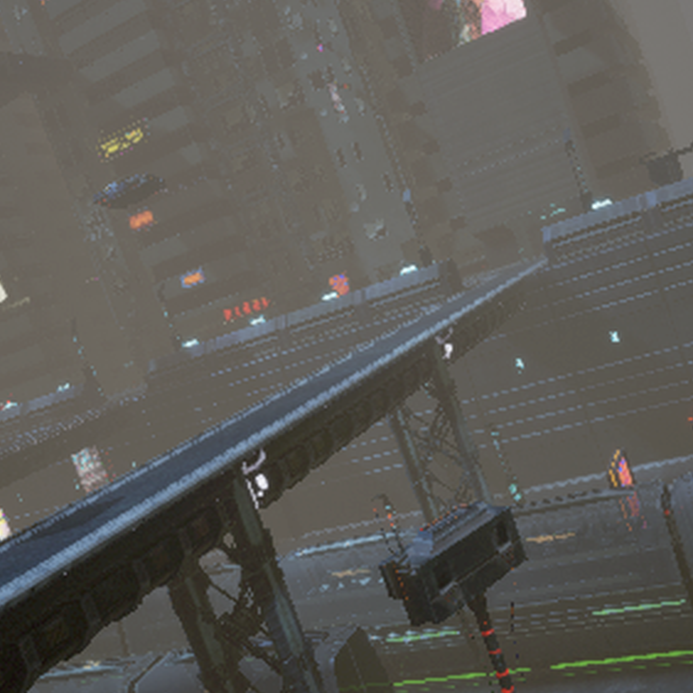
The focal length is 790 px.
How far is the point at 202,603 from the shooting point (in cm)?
2195

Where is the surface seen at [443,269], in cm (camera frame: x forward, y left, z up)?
(4554, -585, 459)

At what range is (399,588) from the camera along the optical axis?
53.8 feet

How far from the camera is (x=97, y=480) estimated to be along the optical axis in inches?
2426

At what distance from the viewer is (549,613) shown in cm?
2724

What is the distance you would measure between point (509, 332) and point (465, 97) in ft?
61.3

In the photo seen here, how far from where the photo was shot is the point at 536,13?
162 ft

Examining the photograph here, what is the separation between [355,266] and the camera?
61439mm

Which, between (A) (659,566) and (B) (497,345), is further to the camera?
(B) (497,345)

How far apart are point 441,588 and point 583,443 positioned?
2991 centimetres

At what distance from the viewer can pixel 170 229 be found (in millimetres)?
65397

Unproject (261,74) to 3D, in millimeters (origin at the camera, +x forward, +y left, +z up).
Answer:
(61168, 6267, 21084)

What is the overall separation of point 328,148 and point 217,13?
1385 centimetres

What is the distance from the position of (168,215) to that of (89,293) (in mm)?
23259

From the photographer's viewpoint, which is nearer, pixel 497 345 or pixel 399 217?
pixel 497 345

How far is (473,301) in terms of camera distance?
36351 mm

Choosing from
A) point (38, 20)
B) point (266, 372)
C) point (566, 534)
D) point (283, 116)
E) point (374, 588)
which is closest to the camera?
point (566, 534)

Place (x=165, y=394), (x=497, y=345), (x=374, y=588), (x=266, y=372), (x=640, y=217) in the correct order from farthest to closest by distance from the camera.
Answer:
1. (x=165, y=394)
2. (x=266, y=372)
3. (x=497, y=345)
4. (x=640, y=217)
5. (x=374, y=588)

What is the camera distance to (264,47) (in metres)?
60.6

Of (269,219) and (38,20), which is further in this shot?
(38,20)

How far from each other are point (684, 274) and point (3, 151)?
66.3 meters

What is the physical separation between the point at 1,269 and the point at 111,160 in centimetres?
1860

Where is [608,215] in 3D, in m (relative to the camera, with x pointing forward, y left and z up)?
(40.18, -14.05, 7.04)
